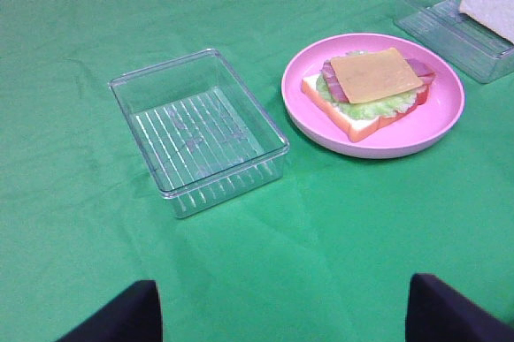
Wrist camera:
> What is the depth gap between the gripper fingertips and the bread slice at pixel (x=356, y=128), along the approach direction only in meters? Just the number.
0.371
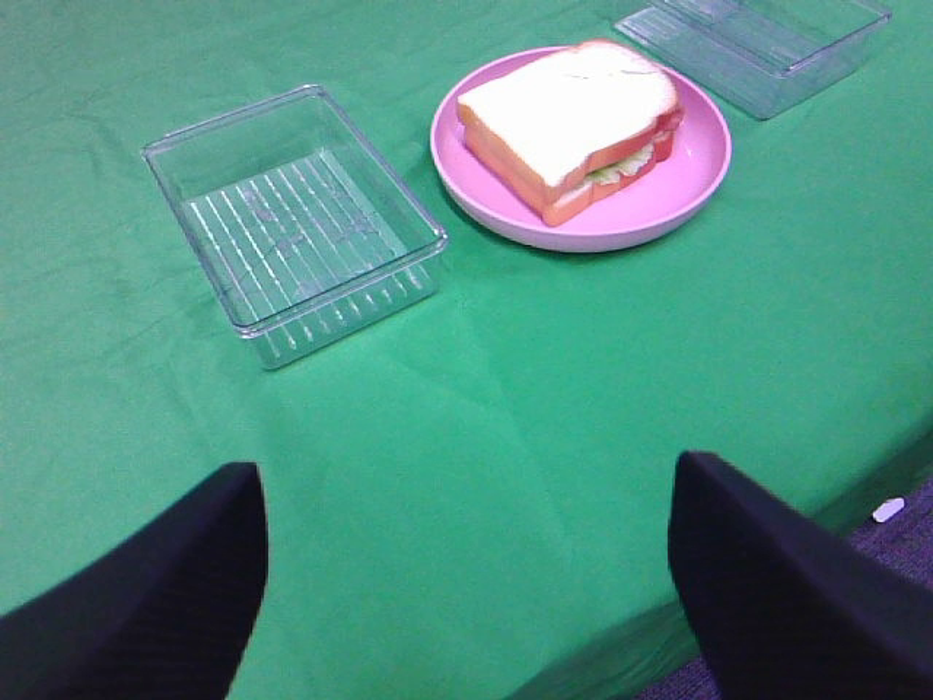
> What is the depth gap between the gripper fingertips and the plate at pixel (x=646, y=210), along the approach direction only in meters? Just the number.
0.387
